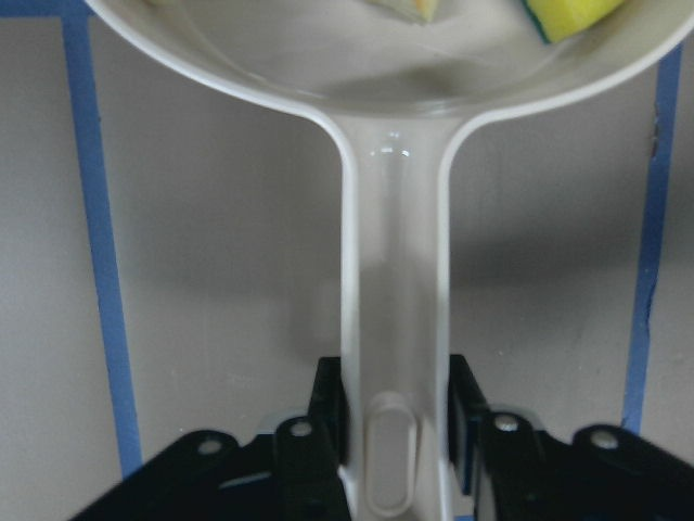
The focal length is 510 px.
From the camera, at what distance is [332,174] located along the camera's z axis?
0.211 m

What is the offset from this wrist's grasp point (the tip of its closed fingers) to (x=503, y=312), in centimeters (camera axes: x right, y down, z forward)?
(5.5, -1.5, 7.0)

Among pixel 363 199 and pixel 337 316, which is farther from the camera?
pixel 337 316

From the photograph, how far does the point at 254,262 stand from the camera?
218mm

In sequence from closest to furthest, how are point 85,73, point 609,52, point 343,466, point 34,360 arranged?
1. point 343,466
2. point 609,52
3. point 85,73
4. point 34,360

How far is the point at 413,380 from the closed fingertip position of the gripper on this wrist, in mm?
11

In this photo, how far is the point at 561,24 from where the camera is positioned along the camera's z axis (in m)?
0.180

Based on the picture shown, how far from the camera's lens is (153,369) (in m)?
0.225

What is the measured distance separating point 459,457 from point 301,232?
116 mm

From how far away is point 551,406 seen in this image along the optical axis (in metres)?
0.241

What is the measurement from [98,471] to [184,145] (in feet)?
0.508

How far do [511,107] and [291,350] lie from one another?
139mm

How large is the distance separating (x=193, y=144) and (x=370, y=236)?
0.318 feet

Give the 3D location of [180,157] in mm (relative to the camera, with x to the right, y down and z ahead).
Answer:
(-72, -41, 207)

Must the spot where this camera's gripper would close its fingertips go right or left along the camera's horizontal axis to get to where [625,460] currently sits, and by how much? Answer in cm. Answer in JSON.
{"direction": "right", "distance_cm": 4.0}

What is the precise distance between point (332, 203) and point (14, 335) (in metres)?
0.148

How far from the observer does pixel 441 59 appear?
0.194 metres

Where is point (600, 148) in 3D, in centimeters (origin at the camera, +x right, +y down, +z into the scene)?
(10.4, -4.7, 21.7)

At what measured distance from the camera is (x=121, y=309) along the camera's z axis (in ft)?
0.717

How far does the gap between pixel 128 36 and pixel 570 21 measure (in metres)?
0.146

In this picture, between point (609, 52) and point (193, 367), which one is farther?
point (193, 367)

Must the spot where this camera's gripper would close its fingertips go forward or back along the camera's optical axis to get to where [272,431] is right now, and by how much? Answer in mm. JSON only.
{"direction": "back", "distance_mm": 51}

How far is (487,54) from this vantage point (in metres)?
0.193

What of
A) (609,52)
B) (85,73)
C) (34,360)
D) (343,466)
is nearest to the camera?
(343,466)

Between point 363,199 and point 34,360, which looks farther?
point 34,360

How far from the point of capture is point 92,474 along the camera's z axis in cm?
23.4

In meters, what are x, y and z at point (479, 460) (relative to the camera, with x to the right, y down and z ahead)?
(0.025, 0.041, 0.104)
